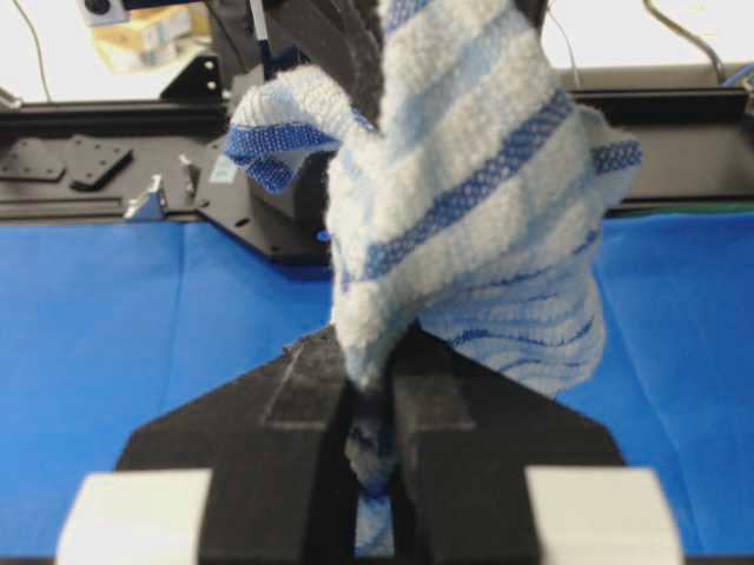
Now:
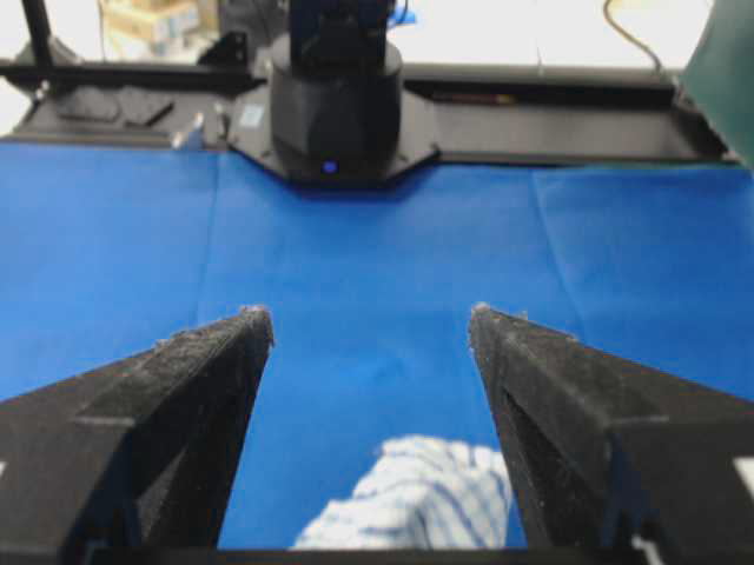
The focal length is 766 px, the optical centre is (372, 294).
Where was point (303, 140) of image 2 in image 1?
[289, 200]
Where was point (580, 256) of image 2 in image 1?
[657, 343]
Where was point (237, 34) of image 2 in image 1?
[206, 59]
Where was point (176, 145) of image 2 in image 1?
[129, 215]
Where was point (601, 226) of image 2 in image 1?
[679, 297]
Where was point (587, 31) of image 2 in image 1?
[624, 23]
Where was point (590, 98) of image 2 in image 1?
[643, 113]
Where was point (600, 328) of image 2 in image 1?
[697, 456]
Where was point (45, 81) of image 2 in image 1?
out of view
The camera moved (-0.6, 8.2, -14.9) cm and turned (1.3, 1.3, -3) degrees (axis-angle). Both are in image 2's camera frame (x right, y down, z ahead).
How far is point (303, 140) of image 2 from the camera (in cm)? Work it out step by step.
Same point in image 1: (289, 200)
Lens distortion: small
Without the rotation = (289, 200) rotated by (-1.3, -1.3, 3) degrees = (276, 213)
Parallax in y = 213 - 140 = 73 px
Pixels from centre = 213 - 294 = -81 px
Depth = (focal length · move down - pixels from centre · move ahead) / parallax = (766 · 8.2 - (-81) · (-14.9)) / 73 = (6281.2 - 1206.9) / 73 = 5074.3 / 73 = 69.5 cm
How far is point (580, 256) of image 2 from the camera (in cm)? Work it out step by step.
Same point in image 1: (657, 343)
Lens distortion: small
Without the rotation = (657, 343) rotated by (-1.3, -1.3, 3) degrees = (635, 374)
Parallax in y = 374 - 256 = 118 px
Pixels from centre = 374 - 294 = 80 px
Depth = (focal length · move down - pixels from centre · move ahead) / parallax = (766 · 8.2 - 80 · (-14.9)) / 118 = (6281.2 - (-1192)) / 118 = 7473.2 / 118 = 63.3 cm
